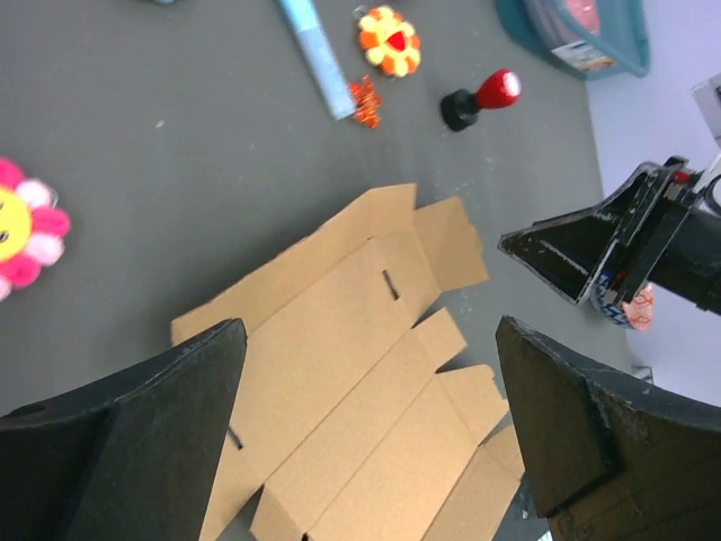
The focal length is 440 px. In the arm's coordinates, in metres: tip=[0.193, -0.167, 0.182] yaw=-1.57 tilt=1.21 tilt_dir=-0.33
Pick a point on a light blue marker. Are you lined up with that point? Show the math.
Light blue marker: pixel (334, 89)
Spot straight below the gripper: (197, 346)
Error right in the image: about 0.087 m
Error up in the image: about 0.210 m
Image right, in the arm's axes = (cos(yaw), sin(yaw)) = (cos(-1.57), sin(-1.57)) = (0.001, -1.000)
Image up, in the arm's axes = (-sin(yaw), cos(yaw)) = (1.000, 0.001)
Move = error right * image right + error up * image up = 0.087 * (0.001, -1.000) + 0.210 * (1.000, 0.001) = (0.210, -0.087) m
Target = tip + move = (0.193, -0.167) + (0.210, -0.087) = (0.403, -0.254) m
Distance to move = sqrt(0.210^2 + (-0.087)^2) = 0.227 m
Lined up (within 0.02 m)? 0.227 >= 0.02, so no
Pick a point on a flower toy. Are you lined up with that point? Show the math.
Flower toy: pixel (389, 40)
Spot straight below the gripper: (197, 346)
Error right in the image: about 0.142 m
Error up in the image: about 0.282 m
Image right, in the arm's axes = (cos(yaw), sin(yaw)) = (cos(-1.57), sin(-1.57)) = (0.001, -1.000)
Image up, in the arm's axes = (-sin(yaw), cos(yaw)) = (1.000, 0.001)
Move = error right * image right + error up * image up = 0.142 * (0.001, -1.000) + 0.282 * (1.000, 0.001) = (0.282, -0.142) m
Target = tip + move = (0.193, -0.167) + (0.282, -0.142) = (0.475, -0.309) m
Distance to move = sqrt(0.282^2 + (-0.142)^2) = 0.316 m
Lined up (within 0.02 m)? 0.316 >= 0.02, so no
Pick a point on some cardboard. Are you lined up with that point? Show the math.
Cardboard: pixel (362, 438)
Spot straight below the gripper: (197, 346)
Error right in the image: about 0.135 m
Error up in the image: about -0.068 m
Image right, in the arm's axes = (cos(yaw), sin(yaw)) = (cos(-1.57), sin(-1.57)) = (0.001, -1.000)
Image up, in the arm's axes = (-sin(yaw), cos(yaw)) = (1.000, 0.001)
Move = error right * image right + error up * image up = 0.135 * (0.001, -1.000) + (-0.068) * (1.000, 0.001) = (-0.068, -0.135) m
Target = tip + move = (0.193, -0.167) + (-0.068, -0.135) = (0.125, -0.302) m
Distance to move = sqrt((-0.068)^2 + (-0.135)^2) = 0.151 m
Lined up (within 0.02 m)? 0.151 >= 0.02, so no
